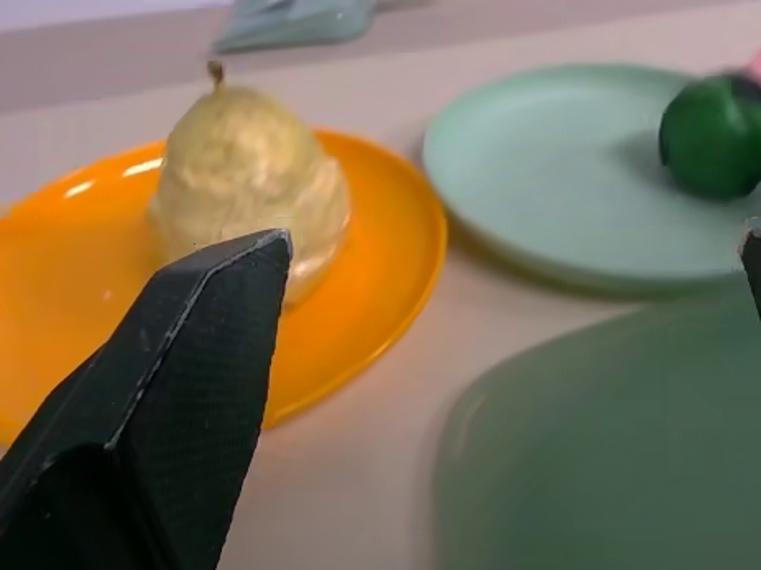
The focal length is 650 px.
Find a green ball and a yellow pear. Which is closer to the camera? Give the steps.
Green ball: at (724, 127), depth ≈ 28.8 cm
Yellow pear: at (245, 168), depth ≈ 22.5 cm
Comparison: 22.5 < 28.8
Closer: yellow pear
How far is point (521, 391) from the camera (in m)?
0.218
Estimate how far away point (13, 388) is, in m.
0.217
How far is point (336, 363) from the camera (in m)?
0.224
